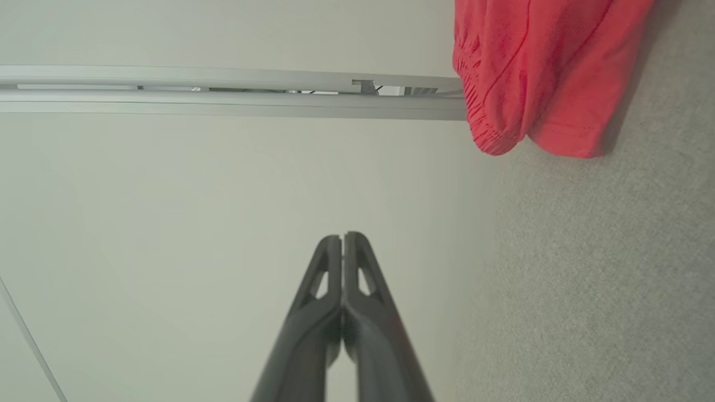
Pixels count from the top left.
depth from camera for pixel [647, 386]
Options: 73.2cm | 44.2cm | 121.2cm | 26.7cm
26.7cm
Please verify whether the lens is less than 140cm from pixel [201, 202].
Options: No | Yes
Yes
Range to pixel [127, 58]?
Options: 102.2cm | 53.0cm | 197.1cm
53.0cm
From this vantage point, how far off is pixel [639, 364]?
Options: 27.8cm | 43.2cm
27.8cm
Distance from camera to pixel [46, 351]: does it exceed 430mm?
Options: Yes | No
Yes
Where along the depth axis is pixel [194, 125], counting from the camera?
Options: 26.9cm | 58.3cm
58.3cm
